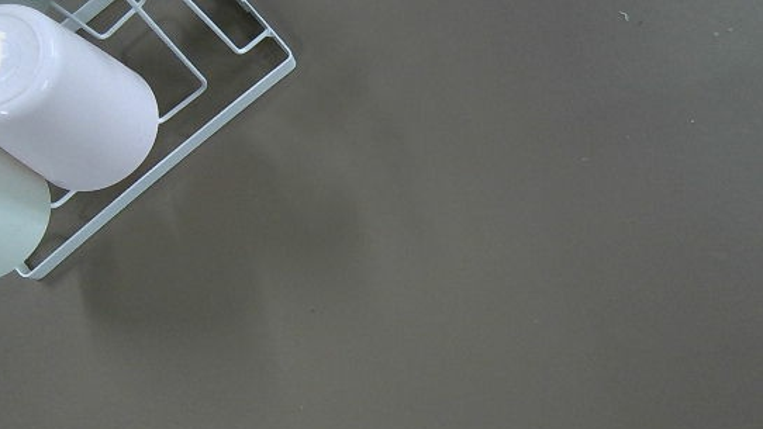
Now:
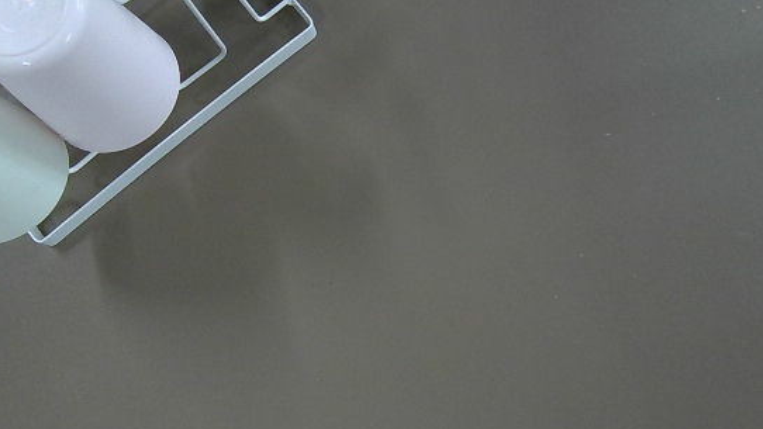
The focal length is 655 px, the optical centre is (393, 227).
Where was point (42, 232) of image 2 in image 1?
[29, 267]
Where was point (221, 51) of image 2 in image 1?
[201, 84]
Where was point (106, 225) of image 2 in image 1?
[91, 258]
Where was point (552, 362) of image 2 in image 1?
[533, 385]
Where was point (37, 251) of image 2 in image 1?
[24, 285]
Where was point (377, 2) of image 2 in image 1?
[355, 31]
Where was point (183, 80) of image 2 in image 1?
[163, 115]
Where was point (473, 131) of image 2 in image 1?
[452, 158]
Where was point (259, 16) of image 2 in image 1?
[238, 48]
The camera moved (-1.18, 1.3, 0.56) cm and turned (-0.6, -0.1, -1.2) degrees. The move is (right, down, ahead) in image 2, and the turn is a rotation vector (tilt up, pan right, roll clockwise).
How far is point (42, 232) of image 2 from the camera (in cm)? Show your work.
Match in image 1: (29, 267)
Lens distortion: small
Corrected for the turn = (29, 267) rotated by (0.6, 0.1, 1.2) degrees = (30, 252)
Shift in y = 252 - 232 = 20 px
Pixels from centre = 252 - 227 = 25 px
Depth = (focal length * move down - pixels from centre * move ahead) / shift = (655 * 1.3 - 25 * 0.56) / 20 = (851.5 - 14) / 20 = 837.5 / 20 = 41.9 cm
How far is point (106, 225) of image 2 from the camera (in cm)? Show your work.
Match in image 1: (91, 258)
Lens distortion: small
Corrected for the turn = (91, 258) rotated by (0.6, 0.1, 1.2) degrees = (92, 245)
Shift in y = 245 - 225 = 20 px
Pixels from centre = 245 - 227 = 18 px
Depth = (focal length * move down - pixels from centre * move ahead) / shift = (655 * 1.3 - 18 * 0.56) / 20 = (851.5 - 10.08) / 20 = 841.42 / 20 = 42.1 cm
